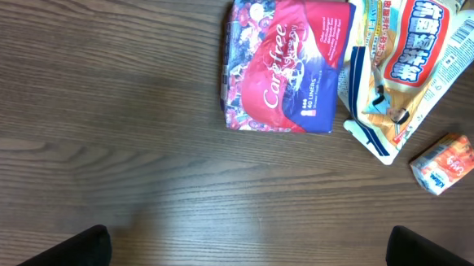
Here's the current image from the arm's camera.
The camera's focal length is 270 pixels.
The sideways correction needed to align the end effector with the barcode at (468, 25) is 24.0 centimetres to the right.
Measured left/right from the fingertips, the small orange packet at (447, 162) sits 27.3 centimetres to the right.
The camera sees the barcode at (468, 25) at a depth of 28.1 centimetres.
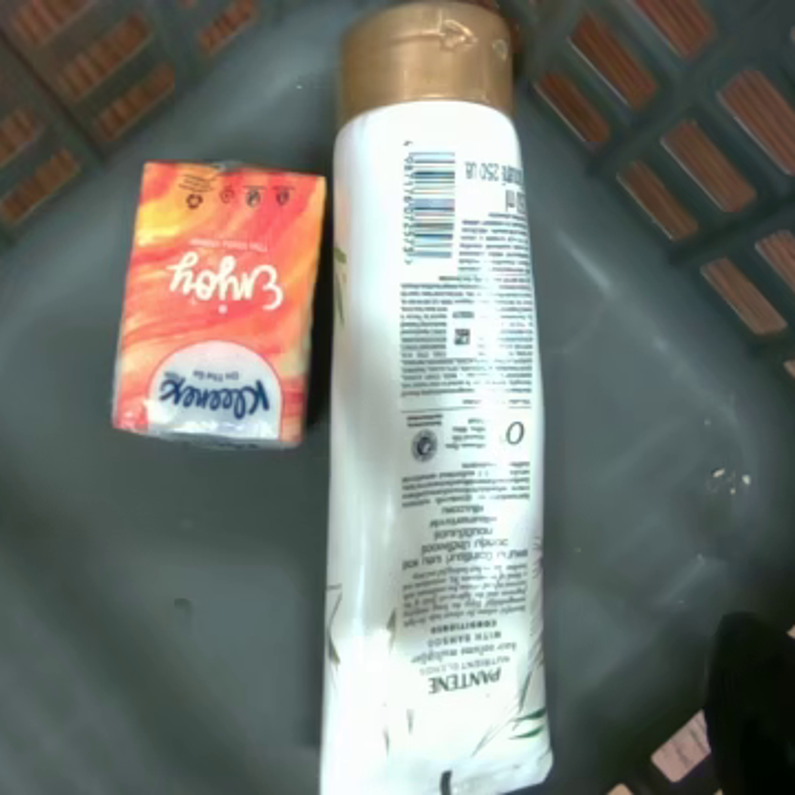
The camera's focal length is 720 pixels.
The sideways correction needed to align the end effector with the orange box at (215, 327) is 2.7 centimetres to the left.
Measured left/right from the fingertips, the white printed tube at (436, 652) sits 3.1 centimetres to the right.
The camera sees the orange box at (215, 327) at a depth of 19.3 centimetres.
